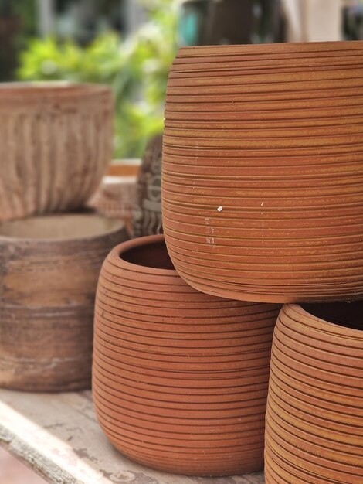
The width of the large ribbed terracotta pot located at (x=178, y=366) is 0.26 metres.
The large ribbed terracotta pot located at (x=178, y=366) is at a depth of 1.48 metres.
